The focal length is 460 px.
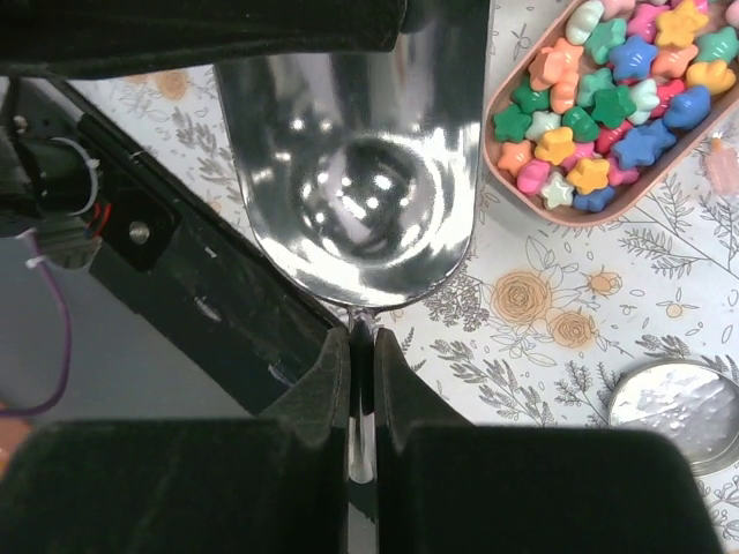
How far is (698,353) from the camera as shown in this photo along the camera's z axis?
11.84 inches

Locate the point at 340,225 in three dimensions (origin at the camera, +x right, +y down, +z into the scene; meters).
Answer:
(-0.008, -0.015, 0.119)

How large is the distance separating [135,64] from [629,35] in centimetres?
28.0

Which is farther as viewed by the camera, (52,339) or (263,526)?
(52,339)

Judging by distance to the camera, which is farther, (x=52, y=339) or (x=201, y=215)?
(x=52, y=339)

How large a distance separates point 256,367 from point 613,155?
0.319 meters

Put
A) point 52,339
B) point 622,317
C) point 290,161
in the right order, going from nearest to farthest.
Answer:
point 290,161 < point 622,317 < point 52,339

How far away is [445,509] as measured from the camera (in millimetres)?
31

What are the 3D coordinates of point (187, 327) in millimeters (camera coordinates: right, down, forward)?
(-166, 41, 413)

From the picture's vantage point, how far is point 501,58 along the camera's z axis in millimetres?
291

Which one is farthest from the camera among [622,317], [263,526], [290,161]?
[622,317]

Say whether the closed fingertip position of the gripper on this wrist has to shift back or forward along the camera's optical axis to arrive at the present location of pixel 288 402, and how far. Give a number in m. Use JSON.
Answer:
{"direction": "back", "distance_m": 0.063}

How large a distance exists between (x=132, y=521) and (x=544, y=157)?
0.284 m

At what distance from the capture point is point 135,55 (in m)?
0.076

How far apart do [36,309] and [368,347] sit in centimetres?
48.5

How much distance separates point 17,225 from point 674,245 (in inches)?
17.90

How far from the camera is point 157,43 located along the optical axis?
0.259 feet

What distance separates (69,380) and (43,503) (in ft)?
1.779

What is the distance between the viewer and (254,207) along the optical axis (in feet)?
0.388

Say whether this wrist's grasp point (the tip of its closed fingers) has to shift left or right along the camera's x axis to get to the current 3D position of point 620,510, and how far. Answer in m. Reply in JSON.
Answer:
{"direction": "right", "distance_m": 0.019}

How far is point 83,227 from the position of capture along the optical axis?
0.419 m

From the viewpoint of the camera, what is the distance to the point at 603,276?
1.002 feet

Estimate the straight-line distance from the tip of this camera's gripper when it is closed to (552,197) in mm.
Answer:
192

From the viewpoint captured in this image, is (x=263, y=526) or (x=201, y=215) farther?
(x=201, y=215)

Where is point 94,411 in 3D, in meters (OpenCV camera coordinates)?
(-0.293, 0.137, 0.477)

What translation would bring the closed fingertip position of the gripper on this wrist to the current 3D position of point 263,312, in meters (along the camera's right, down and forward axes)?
(-0.089, 0.007, 0.239)

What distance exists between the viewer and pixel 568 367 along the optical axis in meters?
0.327
